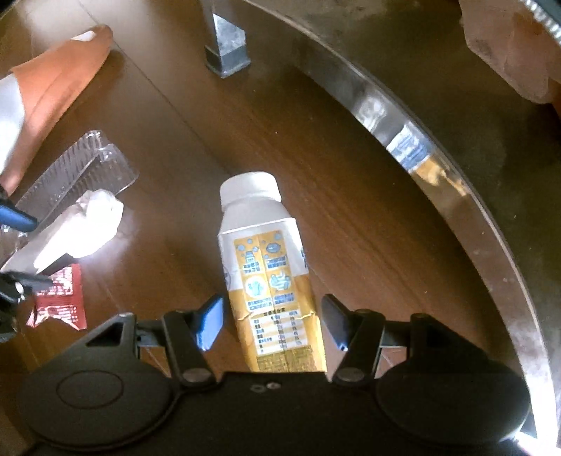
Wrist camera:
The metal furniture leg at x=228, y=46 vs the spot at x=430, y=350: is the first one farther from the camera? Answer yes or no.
yes

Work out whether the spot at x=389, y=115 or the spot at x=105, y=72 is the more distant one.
Of the spot at x=389, y=115 and the spot at x=105, y=72, the one sitting further away is the spot at x=105, y=72.

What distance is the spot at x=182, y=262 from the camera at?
The camera depth at the spot at x=182, y=262 is 193 millimetres.

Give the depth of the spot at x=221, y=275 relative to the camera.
Relative to the camera, the spot at x=221, y=275 sits at a depth of 193 millimetres.

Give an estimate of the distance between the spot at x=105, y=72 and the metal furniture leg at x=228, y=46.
The metal furniture leg at x=228, y=46 lies at a distance from the spot at x=105, y=72 of about 172 millimetres.

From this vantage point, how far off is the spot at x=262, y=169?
Along the camera's viewing axis, the spot at x=262, y=169 is 207 millimetres out.

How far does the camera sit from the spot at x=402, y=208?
The range from the camera to the spot at x=402, y=208 is 209 millimetres.

